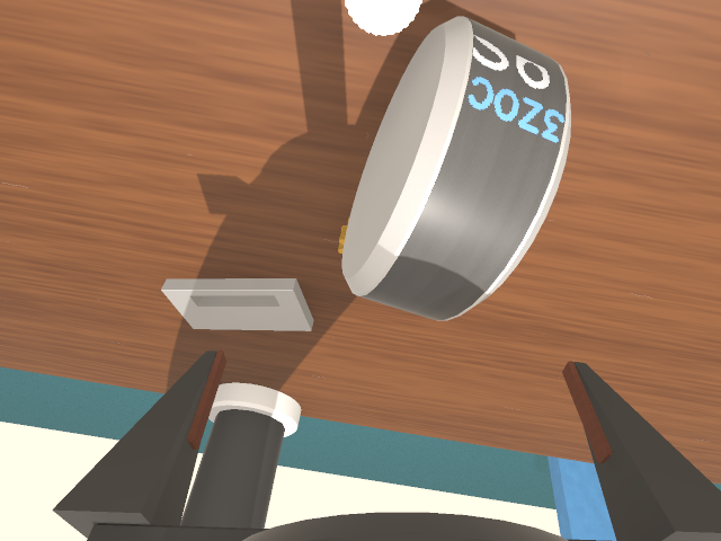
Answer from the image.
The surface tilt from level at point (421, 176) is 53 deg.
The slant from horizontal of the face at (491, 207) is 31 deg.
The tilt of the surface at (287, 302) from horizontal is 0 deg.
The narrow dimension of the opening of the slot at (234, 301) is 1.1 cm.
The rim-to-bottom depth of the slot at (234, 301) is 0.8 cm.
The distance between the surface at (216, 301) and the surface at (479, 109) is 22.4 cm.
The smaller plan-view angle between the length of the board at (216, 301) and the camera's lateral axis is 9 deg.
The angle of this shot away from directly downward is 51 deg.
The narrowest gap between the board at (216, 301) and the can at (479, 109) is 9.2 cm.
